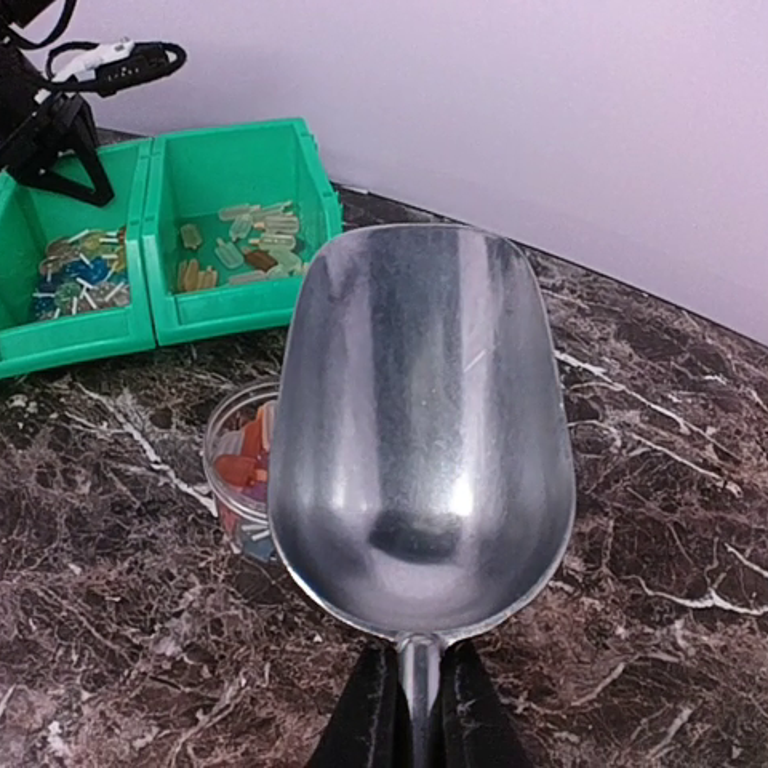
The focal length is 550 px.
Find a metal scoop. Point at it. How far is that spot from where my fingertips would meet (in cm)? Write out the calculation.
Where the fingertips would meet: at (417, 663), depth ~ 9.4 cm
Metal scoop: at (421, 500), depth ~ 10.4 cm
Forward = object depth - fingertip depth = 10.4 - 9.4 = 1.0 cm
Right of the fingertips ~ 0.1 cm
Down from the fingertips ~ -3.0 cm
Straight-line distance = sqrt(forward**2 + right**2 + down**2) = sqrt(1.0**2 + 0.1**2 + (-3.0)**2) = 3.2 cm
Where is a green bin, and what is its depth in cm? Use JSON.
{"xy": [16, 344], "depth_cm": 28.4}
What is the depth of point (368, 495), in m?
0.104
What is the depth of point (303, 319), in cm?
11.9
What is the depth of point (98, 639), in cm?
22.8
